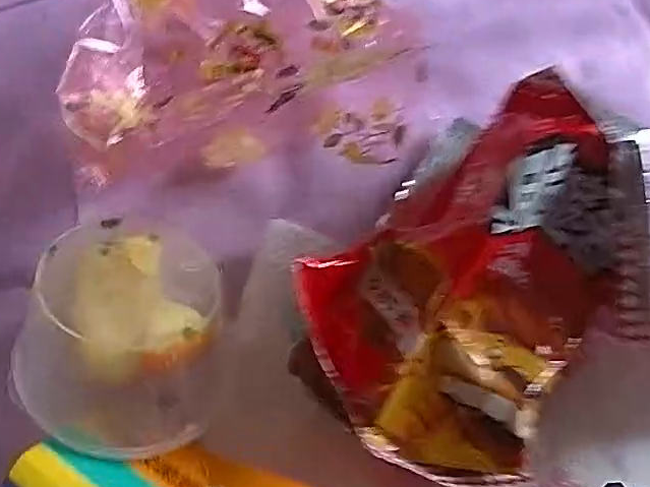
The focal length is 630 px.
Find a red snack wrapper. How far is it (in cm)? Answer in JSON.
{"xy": [441, 326], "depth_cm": 14.8}
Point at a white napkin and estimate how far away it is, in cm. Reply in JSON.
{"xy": [610, 423], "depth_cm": 17.4}
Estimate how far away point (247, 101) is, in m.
0.17
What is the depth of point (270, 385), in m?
0.16
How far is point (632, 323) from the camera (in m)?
0.16
